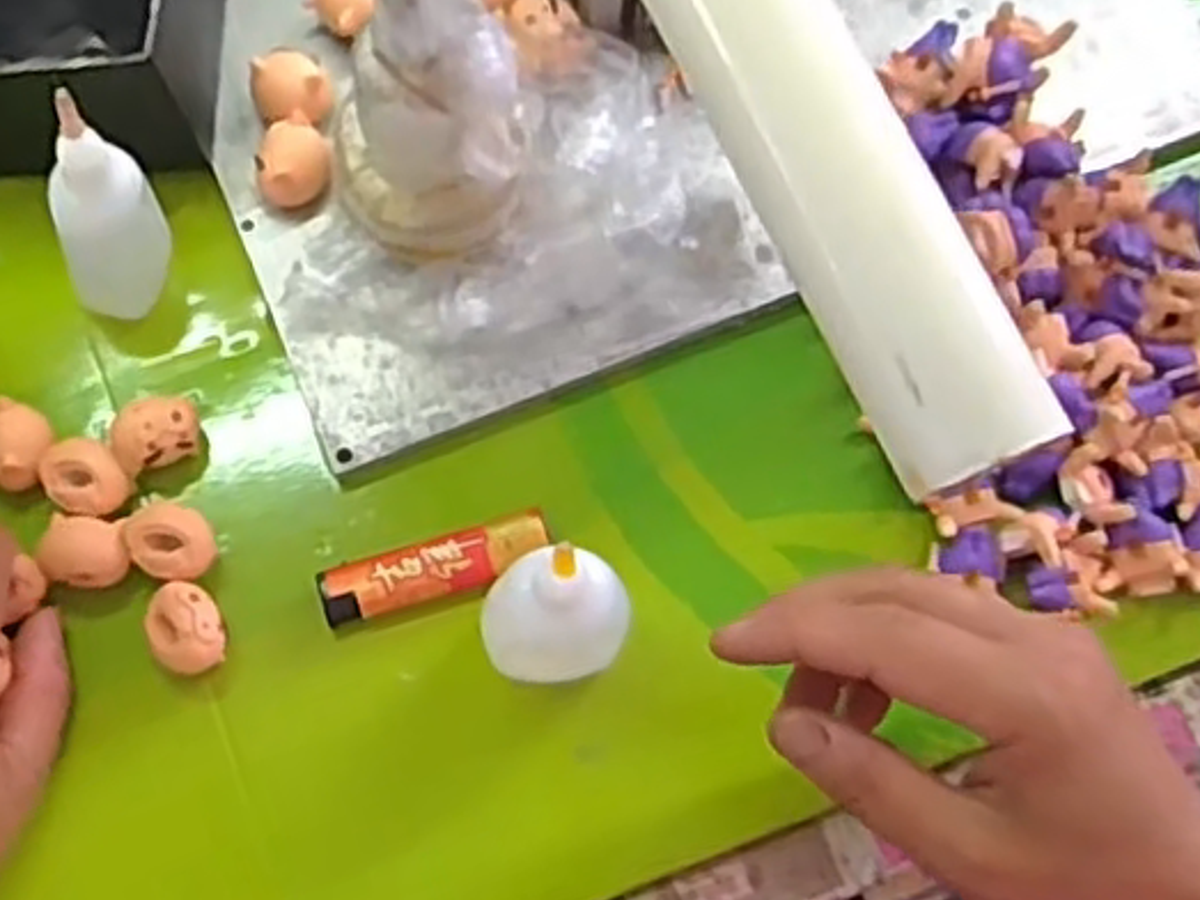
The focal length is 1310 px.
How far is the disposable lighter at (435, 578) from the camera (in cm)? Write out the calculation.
Edge pixels: (322, 604), (551, 538)
Actual span ≈ 8.1 cm
Apparent span = √((551 − 322)² + (604 − 538)²) = 238 px
Depth = focal length × actual span / apparent span = 1310 × 8.1 / 238 = 44.6 cm
